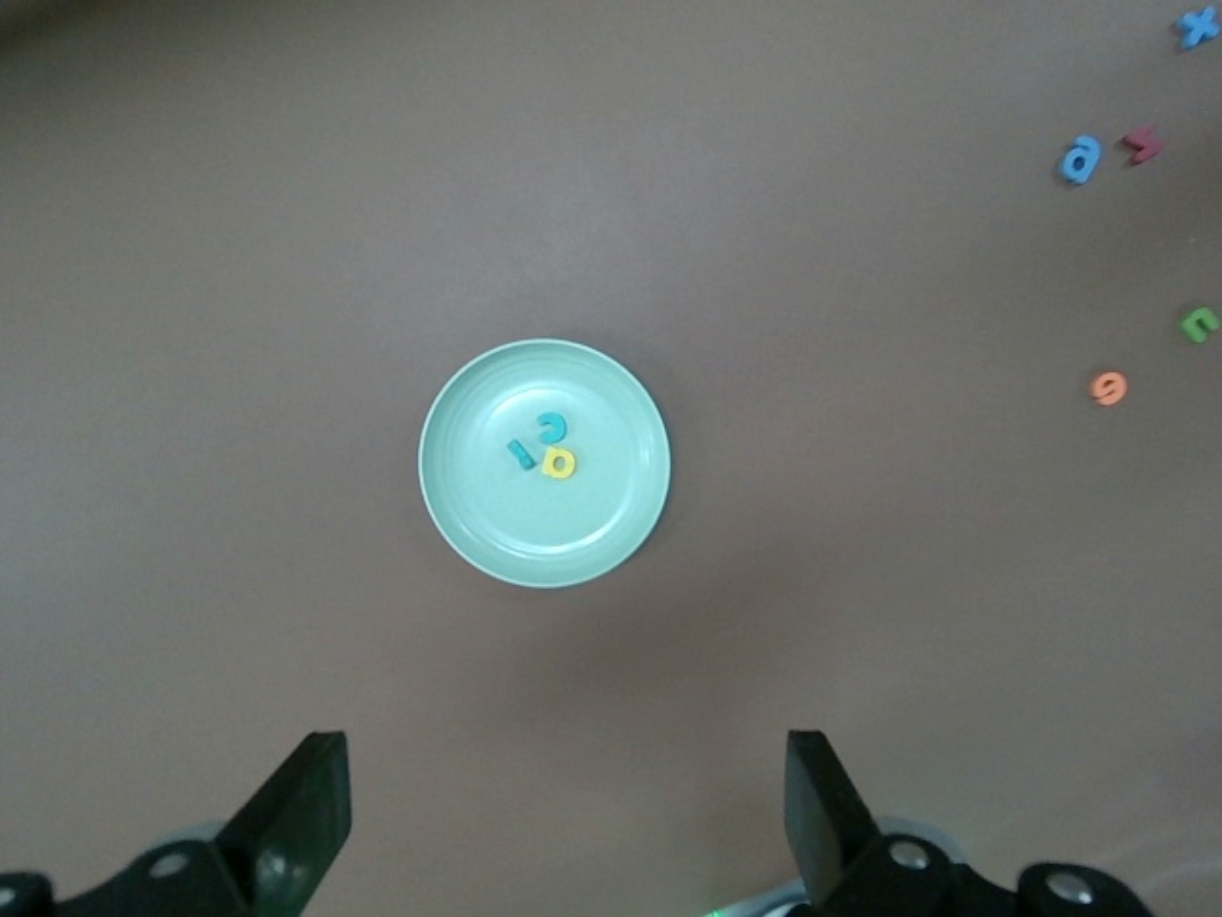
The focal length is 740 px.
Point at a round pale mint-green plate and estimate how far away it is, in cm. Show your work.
Position in the image: (527, 526)
Edges: (419, 464), (669, 464)
Size in the image = 669 - 419 = 250 px
Actual size ≈ 19.7 cm
Depth = focal length · actual size / size in the image = 740 · 19.7 / 250 = 58.3 cm
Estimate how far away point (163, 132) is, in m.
0.57
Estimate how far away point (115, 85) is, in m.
0.56
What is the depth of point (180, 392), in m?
0.59
